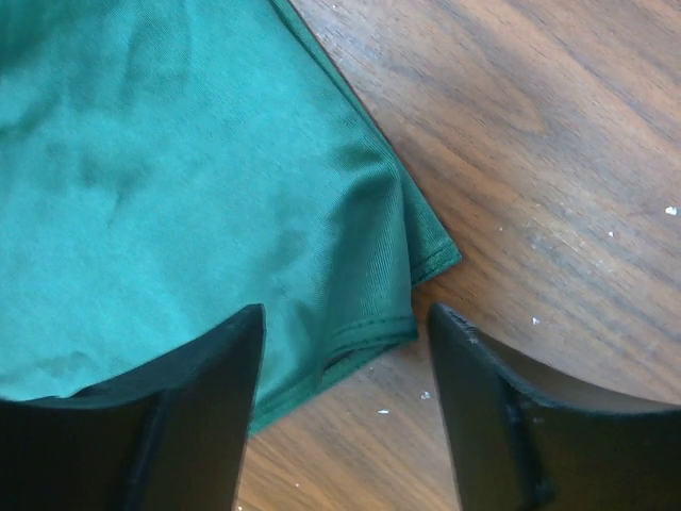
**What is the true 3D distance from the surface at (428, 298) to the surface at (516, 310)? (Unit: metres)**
Approx. 0.032 m.

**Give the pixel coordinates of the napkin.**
(181, 181)

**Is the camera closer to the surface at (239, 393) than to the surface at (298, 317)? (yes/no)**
Yes.

